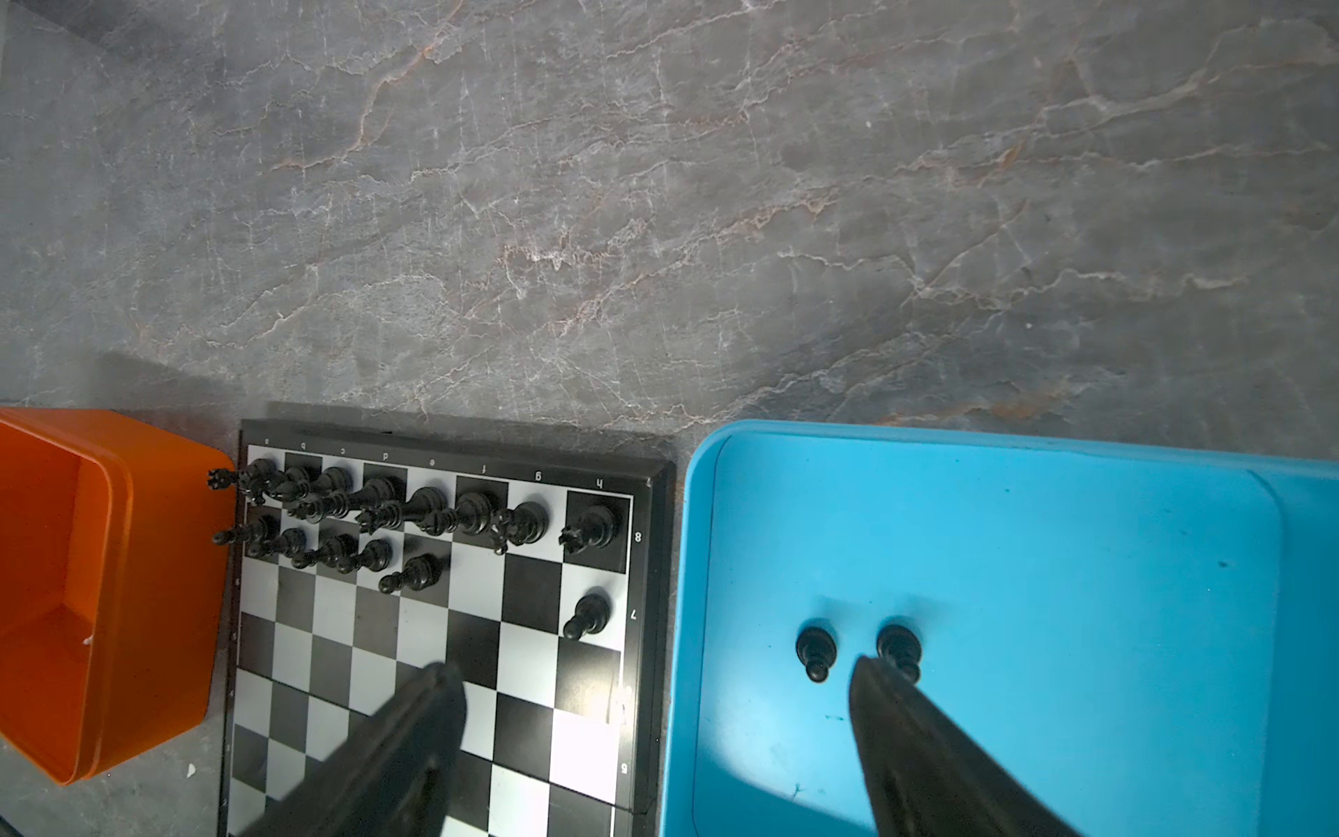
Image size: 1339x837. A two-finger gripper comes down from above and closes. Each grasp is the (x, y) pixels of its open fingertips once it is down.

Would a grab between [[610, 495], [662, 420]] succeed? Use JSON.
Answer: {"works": false, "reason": "misses"}

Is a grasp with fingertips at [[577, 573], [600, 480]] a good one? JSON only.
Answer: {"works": true}

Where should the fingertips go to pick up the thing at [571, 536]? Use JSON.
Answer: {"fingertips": [[571, 573], [624, 483]]}

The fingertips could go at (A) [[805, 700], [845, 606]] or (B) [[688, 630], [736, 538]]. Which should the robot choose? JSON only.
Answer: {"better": "A", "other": "misses"}

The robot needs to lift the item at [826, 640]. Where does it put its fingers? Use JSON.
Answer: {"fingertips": [[805, 689], [829, 608]]}

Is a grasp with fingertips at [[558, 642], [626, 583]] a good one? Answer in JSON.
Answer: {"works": true}

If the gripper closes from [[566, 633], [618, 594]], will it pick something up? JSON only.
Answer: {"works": true}

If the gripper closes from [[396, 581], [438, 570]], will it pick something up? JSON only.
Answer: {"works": true}

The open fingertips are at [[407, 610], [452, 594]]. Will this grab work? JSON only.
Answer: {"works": false, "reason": "slips"}

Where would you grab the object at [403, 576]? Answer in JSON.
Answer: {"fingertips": [[414, 545], [424, 601]]}

